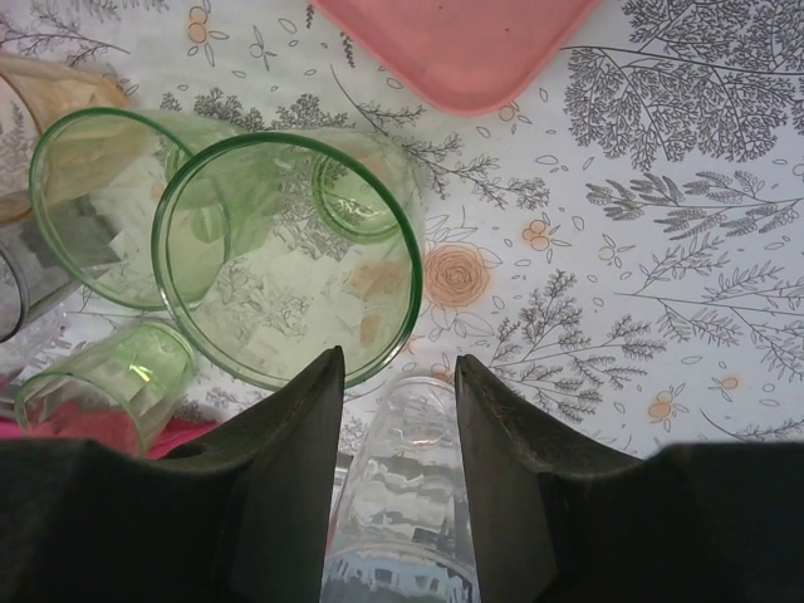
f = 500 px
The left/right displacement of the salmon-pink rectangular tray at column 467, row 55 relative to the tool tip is 3.1 centimeters right.
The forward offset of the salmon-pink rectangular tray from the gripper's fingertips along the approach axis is 16.1 centimeters.
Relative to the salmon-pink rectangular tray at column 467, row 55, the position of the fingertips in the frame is lower.
